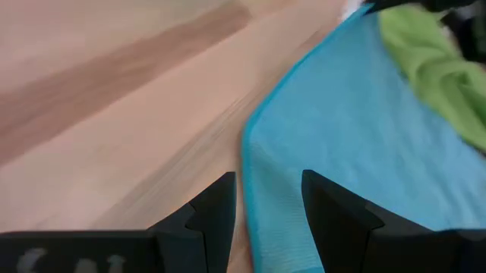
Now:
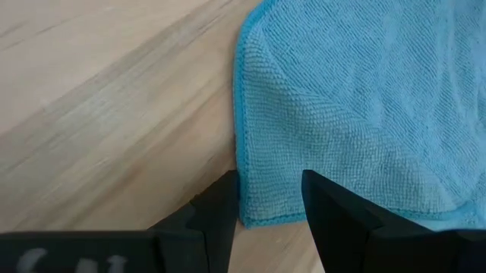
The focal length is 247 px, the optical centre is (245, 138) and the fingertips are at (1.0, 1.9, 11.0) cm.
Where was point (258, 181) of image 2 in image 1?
[267, 243]
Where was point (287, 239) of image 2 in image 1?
out of view
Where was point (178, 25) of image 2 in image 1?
[200, 135]
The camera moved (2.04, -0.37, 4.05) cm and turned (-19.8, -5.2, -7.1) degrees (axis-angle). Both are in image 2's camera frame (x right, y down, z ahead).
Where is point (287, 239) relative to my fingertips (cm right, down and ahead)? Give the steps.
In image 1: out of view, so can't triangulate
Estimated depth ≈ 11.3 cm
Right of the camera = (x - centre x) * depth / focal length = (287 - 245) * 11.3 / 247 = 1.9 cm
Down from the camera = (y - centre y) * depth / focal length = (239 - 138) * 11.3 / 247 = 4.6 cm
Offset = (right, down, depth) - fingertips = (1.9, 4.6, 11.3) - (1.0, 1.9, 11.0) = (0.9, 2.7, 0.3) cm
Would the fingertips close on that exact spot? no
